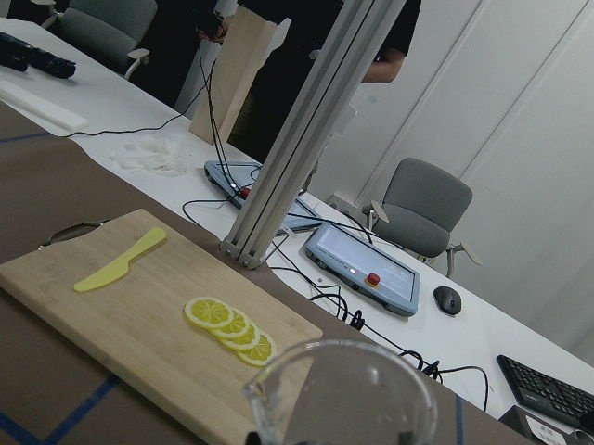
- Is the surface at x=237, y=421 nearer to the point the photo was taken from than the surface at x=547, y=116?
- yes
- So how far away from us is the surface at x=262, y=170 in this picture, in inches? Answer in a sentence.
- It's 24.1in away.
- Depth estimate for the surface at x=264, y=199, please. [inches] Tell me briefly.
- Somewhere near 24.6in.
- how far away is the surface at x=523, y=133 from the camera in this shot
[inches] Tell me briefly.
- 87.9in, roughly.
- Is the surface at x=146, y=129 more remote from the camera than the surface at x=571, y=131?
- no
